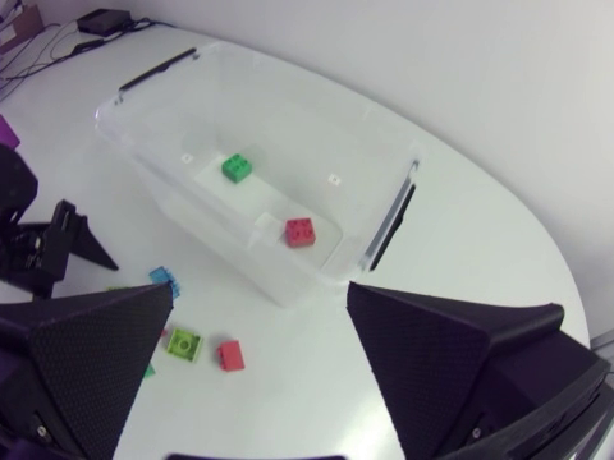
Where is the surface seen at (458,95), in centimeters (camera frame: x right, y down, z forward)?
(31.3, -25.9, 48.0)

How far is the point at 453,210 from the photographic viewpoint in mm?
466

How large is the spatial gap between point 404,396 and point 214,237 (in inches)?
10.85

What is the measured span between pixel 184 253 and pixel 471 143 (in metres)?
0.590

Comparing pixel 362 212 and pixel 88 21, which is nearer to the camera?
pixel 362 212

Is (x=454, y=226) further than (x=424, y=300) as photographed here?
Yes

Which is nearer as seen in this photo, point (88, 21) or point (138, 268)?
point (138, 268)

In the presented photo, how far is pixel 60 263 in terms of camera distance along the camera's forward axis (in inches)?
6.64

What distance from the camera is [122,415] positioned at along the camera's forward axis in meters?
0.058

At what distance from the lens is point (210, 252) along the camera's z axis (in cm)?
35.1

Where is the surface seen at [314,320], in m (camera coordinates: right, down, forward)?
(0.010, 0.107, 0.336)

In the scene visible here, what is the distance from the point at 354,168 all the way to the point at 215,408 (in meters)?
0.309

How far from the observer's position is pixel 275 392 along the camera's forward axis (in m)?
0.285

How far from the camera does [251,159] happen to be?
40.1cm

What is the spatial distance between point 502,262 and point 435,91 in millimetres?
351

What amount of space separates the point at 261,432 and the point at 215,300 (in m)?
0.165

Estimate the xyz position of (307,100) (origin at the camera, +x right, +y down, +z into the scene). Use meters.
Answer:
(0.004, -0.140, 0.293)

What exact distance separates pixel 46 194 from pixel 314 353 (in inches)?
18.75

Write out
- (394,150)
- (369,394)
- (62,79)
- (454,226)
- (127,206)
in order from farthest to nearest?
(62,79) → (454,226) → (127,206) → (369,394) → (394,150)

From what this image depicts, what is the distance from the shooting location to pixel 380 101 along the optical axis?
590mm

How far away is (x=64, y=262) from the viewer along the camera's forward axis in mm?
173

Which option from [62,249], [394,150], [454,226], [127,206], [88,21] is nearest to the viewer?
[62,249]

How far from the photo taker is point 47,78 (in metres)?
0.483
